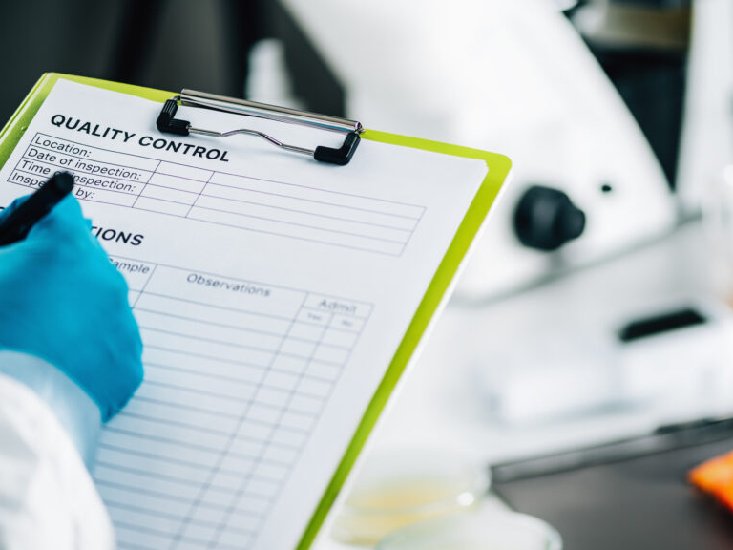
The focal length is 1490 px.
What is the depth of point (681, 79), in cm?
113.9
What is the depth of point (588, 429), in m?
0.910
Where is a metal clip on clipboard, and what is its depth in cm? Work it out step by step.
Pixel: (269, 115)
Endpoints: (163, 107), (359, 140)
Apparent size = √((359 − 163)² + (140 − 107)²) = 199 px
Physical size ≈ 9.0 cm
Depth = focal length × physical size / apparent size = 1490 × 9.0 / 199 = 67.4 cm
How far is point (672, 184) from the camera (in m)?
1.153
